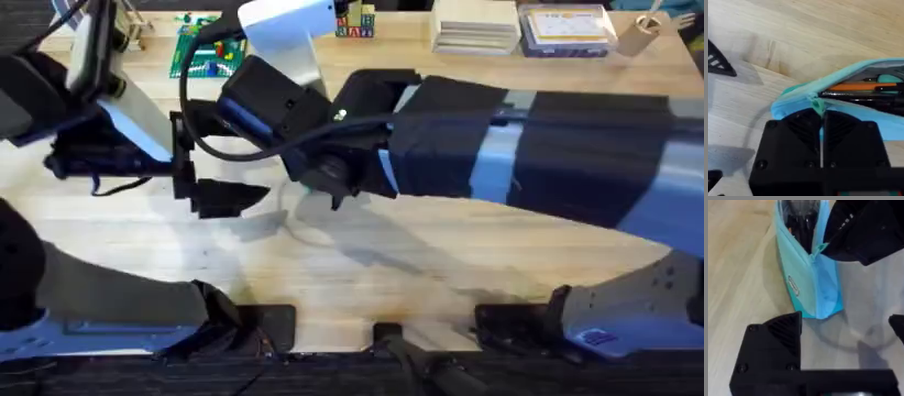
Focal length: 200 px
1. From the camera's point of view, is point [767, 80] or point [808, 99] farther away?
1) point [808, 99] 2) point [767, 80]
2
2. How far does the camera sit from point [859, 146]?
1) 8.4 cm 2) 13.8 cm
2
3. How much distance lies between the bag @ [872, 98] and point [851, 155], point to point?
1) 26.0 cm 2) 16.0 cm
2
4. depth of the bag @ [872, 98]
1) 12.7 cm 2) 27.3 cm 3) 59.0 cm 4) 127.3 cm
2
